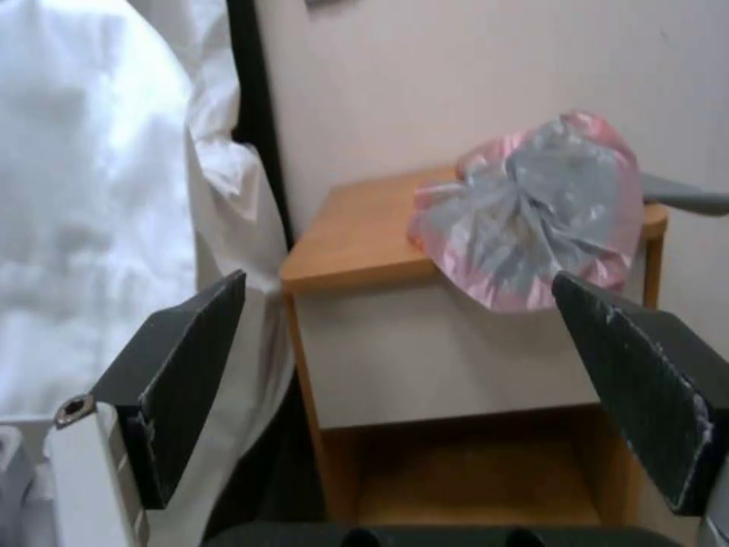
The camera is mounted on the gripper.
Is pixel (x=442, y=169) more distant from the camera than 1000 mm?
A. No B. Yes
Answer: A
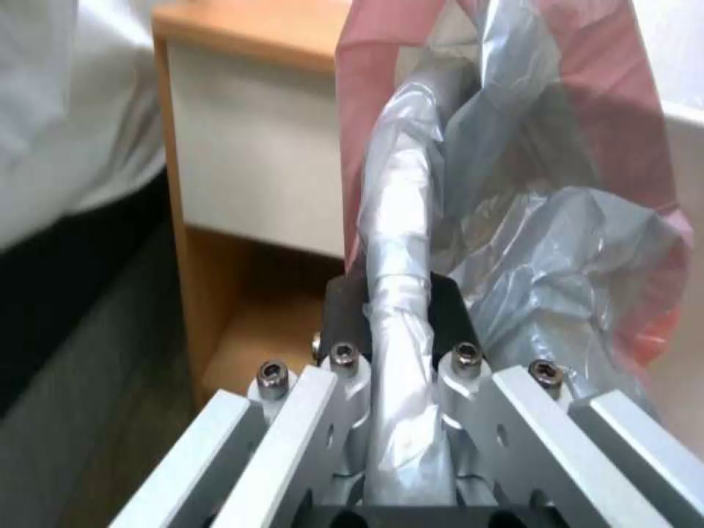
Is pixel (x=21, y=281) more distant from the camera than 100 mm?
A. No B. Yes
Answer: B
